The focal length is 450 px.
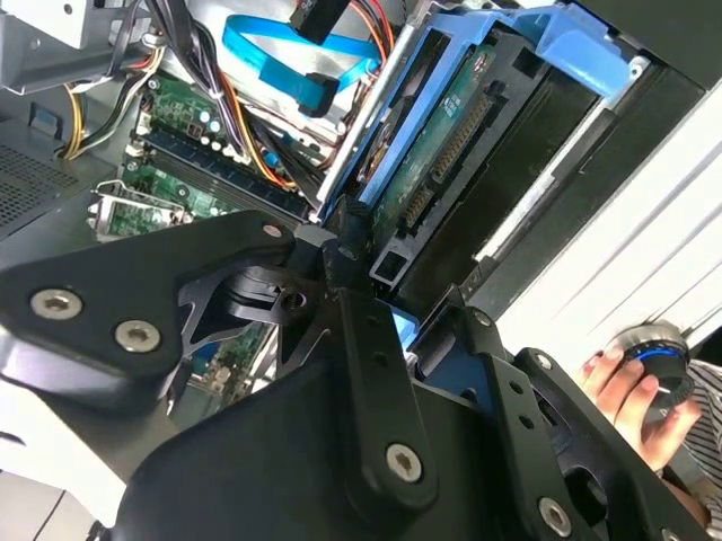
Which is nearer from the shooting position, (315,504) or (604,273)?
(315,504)

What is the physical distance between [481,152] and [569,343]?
0.377 metres

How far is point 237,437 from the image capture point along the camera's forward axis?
6.5 centimetres

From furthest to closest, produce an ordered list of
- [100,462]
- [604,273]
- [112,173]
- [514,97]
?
1. [604,273]
2. [112,173]
3. [514,97]
4. [100,462]

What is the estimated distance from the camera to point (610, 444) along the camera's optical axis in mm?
98

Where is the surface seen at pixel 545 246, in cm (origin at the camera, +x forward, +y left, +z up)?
(19.4, -8.1, 0.9)

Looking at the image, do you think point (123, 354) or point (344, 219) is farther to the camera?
point (344, 219)

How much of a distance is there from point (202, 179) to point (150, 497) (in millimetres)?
323

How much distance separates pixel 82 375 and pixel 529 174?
0.374 feet

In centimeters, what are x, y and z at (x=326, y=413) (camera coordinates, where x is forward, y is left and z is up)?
(7.6, 0.6, -2.5)

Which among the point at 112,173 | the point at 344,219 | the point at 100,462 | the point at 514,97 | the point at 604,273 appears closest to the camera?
the point at 100,462

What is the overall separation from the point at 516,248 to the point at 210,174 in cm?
23.1

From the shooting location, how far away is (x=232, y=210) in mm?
375

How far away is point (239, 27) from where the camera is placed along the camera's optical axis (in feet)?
0.589

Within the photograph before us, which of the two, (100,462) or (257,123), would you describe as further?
(257,123)

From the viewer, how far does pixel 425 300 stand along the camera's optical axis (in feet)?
0.463

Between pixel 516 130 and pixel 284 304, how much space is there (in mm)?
76

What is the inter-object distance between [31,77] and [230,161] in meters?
0.143

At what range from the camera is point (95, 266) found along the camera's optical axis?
7.6 centimetres

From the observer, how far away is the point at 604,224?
0.372 m

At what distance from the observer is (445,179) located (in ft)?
0.416

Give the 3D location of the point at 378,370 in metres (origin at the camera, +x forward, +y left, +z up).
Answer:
(0.081, -0.003, -0.019)

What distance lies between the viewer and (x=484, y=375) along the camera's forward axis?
0.322 feet
